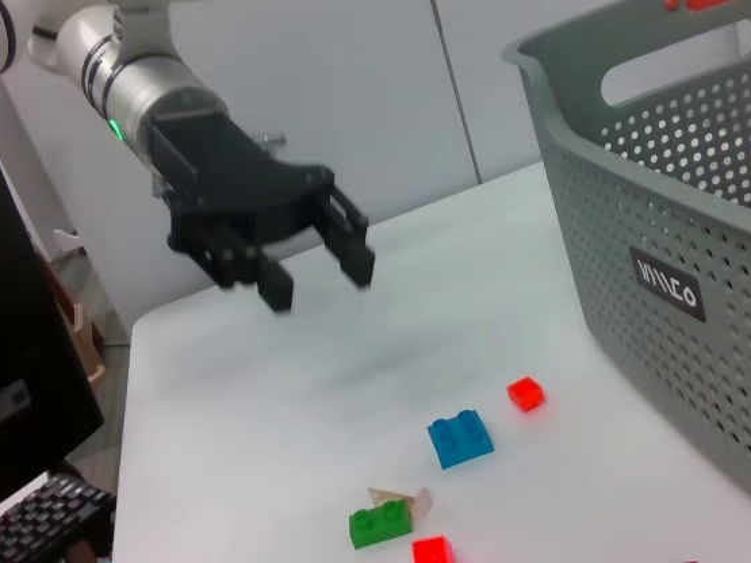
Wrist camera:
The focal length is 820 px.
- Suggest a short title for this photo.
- Robot gripper above scattered blocks
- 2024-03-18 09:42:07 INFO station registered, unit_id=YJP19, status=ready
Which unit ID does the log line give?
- The unit ID is YJP19.
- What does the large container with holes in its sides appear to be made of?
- It appears to be made of plastic.
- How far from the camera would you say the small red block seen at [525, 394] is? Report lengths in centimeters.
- 49.0 cm
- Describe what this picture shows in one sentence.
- A robot arm with a dark gripper hangs over a white table where a few colourful blocks lie near a grey perforated basket.
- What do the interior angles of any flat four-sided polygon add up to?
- They add up to 360 degrees.
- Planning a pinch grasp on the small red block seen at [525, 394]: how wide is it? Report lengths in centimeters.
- 1.9 cm
